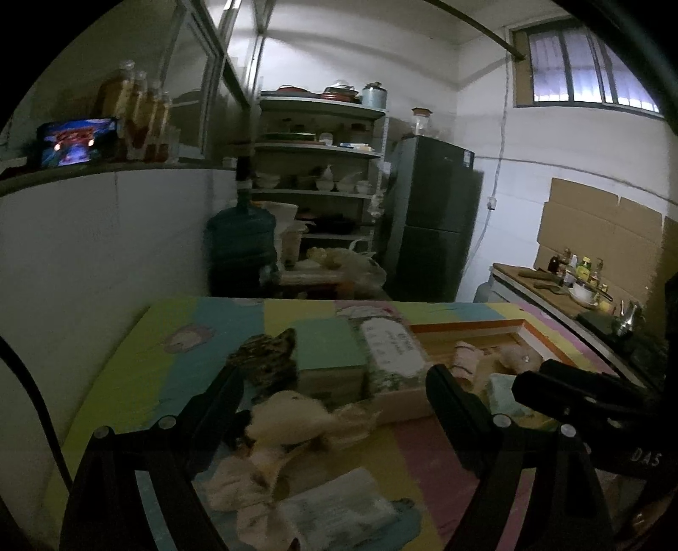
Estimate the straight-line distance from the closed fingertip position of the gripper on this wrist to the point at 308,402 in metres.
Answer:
0.068

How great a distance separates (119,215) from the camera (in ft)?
1.011

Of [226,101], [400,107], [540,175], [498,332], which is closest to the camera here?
[498,332]

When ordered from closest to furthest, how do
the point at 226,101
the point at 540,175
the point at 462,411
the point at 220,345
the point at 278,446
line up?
1. the point at 462,411
2. the point at 278,446
3. the point at 220,345
4. the point at 226,101
5. the point at 540,175

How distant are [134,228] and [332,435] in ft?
1.571

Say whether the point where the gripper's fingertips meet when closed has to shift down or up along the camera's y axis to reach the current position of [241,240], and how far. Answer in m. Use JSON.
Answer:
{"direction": "up", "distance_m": 0.245}

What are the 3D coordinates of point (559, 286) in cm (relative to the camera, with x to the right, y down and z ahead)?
(123.4, -5.0, 104.5)

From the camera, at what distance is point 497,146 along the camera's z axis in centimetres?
161.0

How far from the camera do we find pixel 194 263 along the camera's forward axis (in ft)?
2.462

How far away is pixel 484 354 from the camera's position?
0.372m

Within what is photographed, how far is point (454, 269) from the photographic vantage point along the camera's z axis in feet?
7.154

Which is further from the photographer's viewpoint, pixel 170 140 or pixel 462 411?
pixel 170 140

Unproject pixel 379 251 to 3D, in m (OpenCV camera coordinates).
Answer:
(0.388, -0.395, 2.292)

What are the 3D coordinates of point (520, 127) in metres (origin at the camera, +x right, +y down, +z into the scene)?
(1.428, -1.303, 1.314)

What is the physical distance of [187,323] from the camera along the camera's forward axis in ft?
1.252

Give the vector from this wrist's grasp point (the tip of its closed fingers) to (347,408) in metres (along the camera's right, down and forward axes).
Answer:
(0.009, 0.062, 0.078)

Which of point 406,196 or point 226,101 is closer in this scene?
point 226,101

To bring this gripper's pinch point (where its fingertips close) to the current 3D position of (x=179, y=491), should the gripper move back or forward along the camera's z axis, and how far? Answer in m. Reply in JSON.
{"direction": "back", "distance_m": 0.088}

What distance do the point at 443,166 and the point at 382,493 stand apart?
2.071m

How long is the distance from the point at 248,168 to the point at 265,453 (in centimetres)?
94.7

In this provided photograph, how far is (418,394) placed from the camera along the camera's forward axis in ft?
0.768

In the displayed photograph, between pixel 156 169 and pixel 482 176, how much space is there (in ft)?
7.701

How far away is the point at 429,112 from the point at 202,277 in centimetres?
224.2

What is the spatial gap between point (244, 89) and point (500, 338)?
2.071 metres

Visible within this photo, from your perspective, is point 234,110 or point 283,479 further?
point 234,110

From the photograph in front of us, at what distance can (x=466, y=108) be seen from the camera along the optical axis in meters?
1.855

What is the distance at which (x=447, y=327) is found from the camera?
39.7 centimetres
